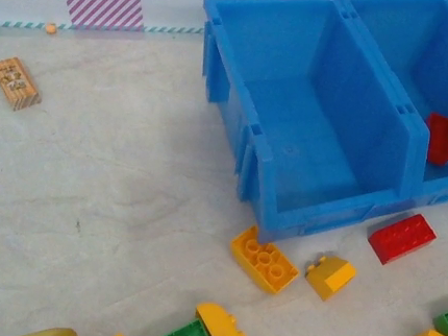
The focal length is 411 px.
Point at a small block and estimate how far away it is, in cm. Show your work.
Position in the image: (15, 84)
Opposite edges: (2, 89), (29, 75)
Size in pixels = sqrt((29 - 2)^2 + (89 - 75)^2) = 30 px
Physical size: about 3.0 cm
Distance = focal length * physical size / size in pixels = 411 * 3.0 / 30 = 41.1 cm
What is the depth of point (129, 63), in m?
0.493
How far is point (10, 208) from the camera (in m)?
0.375
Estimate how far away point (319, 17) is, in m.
0.460
